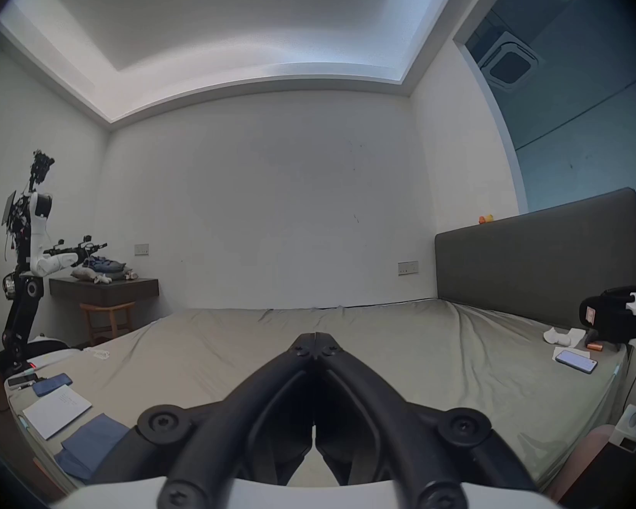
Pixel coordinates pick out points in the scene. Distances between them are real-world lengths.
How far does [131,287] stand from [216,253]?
2.319 ft

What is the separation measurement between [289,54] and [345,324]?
2239 millimetres

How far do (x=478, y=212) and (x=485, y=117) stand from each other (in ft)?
1.945

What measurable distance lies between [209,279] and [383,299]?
1.324m

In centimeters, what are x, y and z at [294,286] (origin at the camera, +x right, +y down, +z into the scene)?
(-16.9, 22.7, 155.1)

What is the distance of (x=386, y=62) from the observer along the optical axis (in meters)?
1.492

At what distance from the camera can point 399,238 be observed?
1608 mm

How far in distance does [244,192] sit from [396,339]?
1.396 meters

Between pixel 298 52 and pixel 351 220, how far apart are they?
1.633 m

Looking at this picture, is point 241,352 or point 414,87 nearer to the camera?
point 241,352

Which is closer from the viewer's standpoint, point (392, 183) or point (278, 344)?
point (278, 344)

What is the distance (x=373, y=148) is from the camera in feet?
5.304

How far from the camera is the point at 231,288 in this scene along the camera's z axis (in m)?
1.522

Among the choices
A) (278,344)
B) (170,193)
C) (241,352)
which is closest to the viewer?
(241,352)

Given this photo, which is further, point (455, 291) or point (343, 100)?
point (343, 100)

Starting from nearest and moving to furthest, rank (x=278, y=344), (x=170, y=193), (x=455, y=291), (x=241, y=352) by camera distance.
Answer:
(x=241, y=352)
(x=278, y=344)
(x=455, y=291)
(x=170, y=193)

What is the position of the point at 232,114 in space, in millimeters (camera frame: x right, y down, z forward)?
(-749, -1215, 1552)

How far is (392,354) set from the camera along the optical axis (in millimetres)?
730

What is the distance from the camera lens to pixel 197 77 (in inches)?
55.98

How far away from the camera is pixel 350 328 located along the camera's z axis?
3.572ft

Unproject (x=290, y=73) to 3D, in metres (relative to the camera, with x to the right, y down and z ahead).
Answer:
(-0.237, -1.599, 1.482)

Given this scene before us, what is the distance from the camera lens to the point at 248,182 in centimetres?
154.5

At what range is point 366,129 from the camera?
1.620 metres
